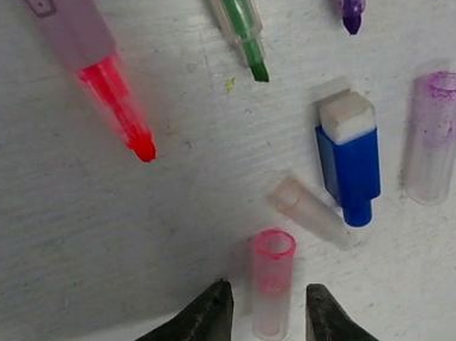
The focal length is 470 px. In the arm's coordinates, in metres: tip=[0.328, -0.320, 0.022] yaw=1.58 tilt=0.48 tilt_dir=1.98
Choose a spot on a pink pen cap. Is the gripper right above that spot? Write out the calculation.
Pink pen cap: pixel (273, 244)
Going straight down, the gripper lands at: (265, 289)
Gap right in the picture ≈ 0.004 m
Gap up in the picture ≈ 0.015 m
Picture right, in the arm's axes = (cos(yaw), sin(yaw)) = (cos(1.58), sin(1.58)) = (-0.009, 1.000)
Picture up, in the arm's axes = (-sin(yaw), cos(yaw)) = (-1.000, -0.009)
Move = gap right · picture right + gap up · picture up = 0.004 · (-0.009, 1.000) + 0.015 · (-1.000, -0.009) = (-0.015, 0.004) m
Goal = tip + move = (0.328, -0.320) + (-0.015, 0.004) = (0.313, -0.316) m
Distance to move = √((-0.015)² + 0.004²) = 0.016 m
Lined up (within 0.02 m)? 0.016 < 0.02, so yes
